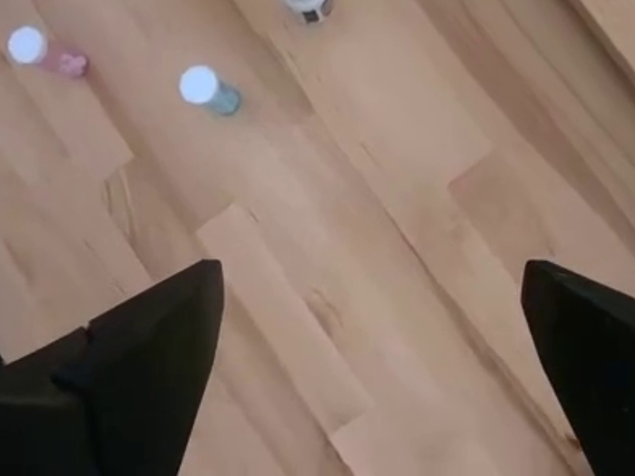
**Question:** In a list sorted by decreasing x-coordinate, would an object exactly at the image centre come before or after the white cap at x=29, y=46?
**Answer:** before

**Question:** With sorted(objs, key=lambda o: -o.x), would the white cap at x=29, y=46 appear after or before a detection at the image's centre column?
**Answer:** after

